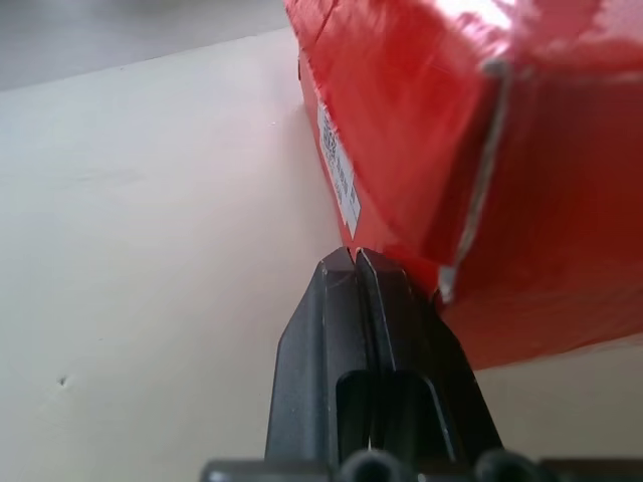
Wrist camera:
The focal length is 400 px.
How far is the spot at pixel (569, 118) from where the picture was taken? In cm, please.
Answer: In this image, the depth of the spot at pixel (569, 118) is roughly 5.4 centimetres.
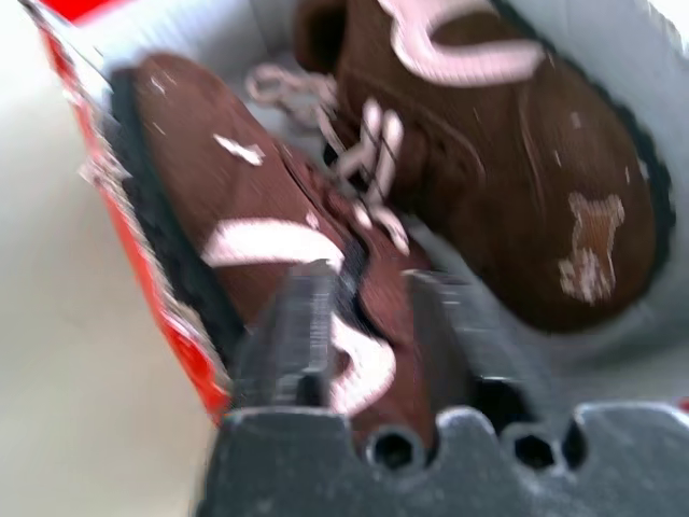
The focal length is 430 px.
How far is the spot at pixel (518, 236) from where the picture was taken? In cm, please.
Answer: In this image, the depth of the spot at pixel (518, 236) is roughly 13.3 centimetres.
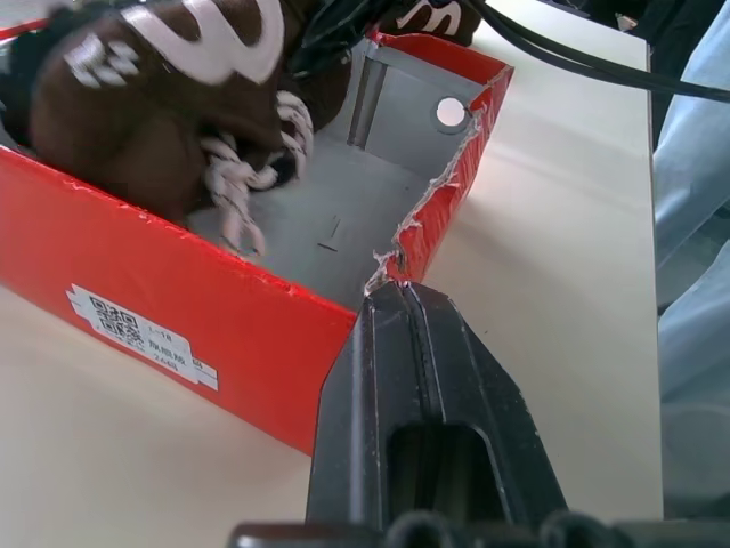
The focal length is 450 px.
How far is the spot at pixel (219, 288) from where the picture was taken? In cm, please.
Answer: In this image, the depth of the spot at pixel (219, 288) is roughly 12.0 centimetres.
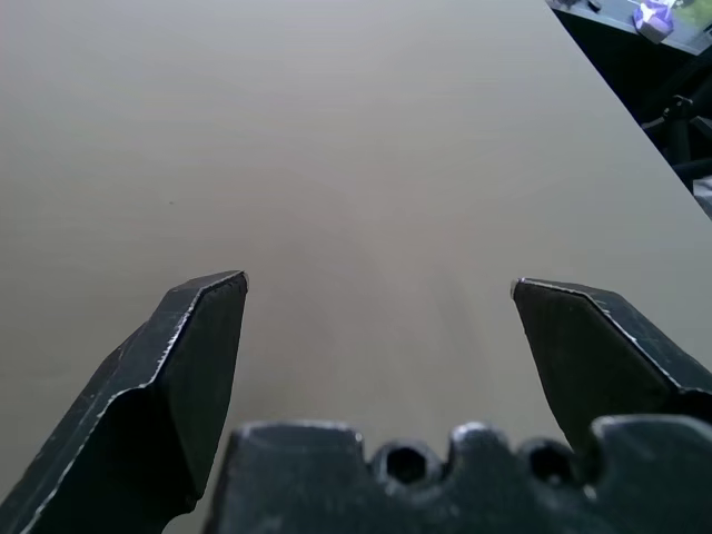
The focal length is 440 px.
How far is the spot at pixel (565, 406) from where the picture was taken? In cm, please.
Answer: In this image, the depth of the spot at pixel (565, 406) is roughly 8.2 centimetres.
